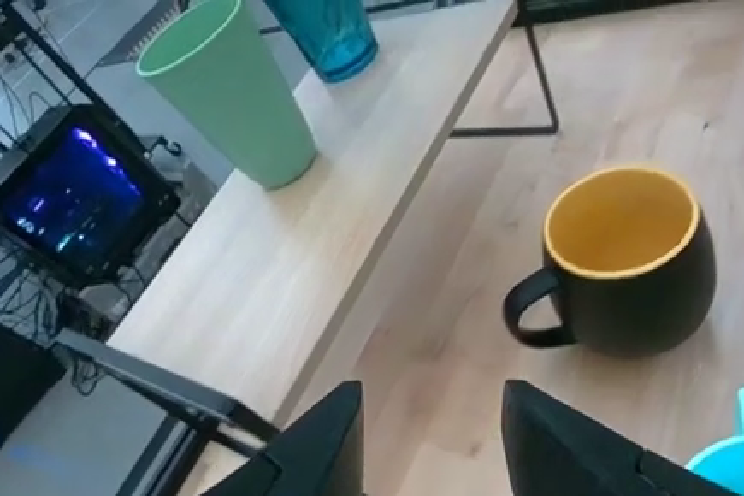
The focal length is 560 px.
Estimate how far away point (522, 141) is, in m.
0.569
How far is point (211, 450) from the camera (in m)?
0.511
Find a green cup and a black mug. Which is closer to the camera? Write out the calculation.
Green cup: pixel (206, 62), depth ~ 34.3 cm
Black mug: pixel (628, 274), depth ~ 30.4 cm
Compare the depths: 30.4 < 34.3
Closer to the camera: black mug
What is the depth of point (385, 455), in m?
0.431
